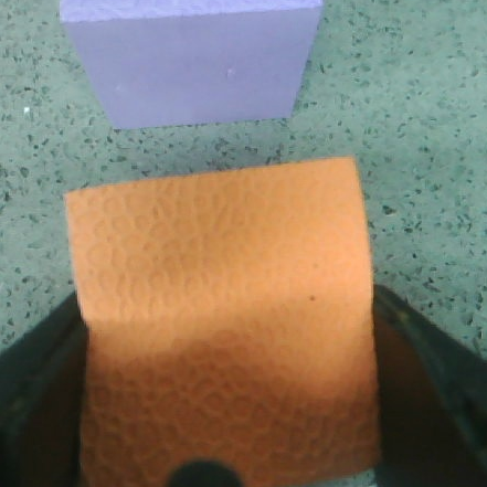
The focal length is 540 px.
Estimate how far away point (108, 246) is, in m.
0.100
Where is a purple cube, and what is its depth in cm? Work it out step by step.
Pixel: (184, 41)
Opposite edges: (74, 43), (311, 43)
Size in pixels = 311 − 74 = 237 px
Real size ≈ 5.9 cm
Depth = focal length × real size ÷ size in pixels = 540 × 5.9 ÷ 237 = 13.4 cm
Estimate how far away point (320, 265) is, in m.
0.103
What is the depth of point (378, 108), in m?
0.183
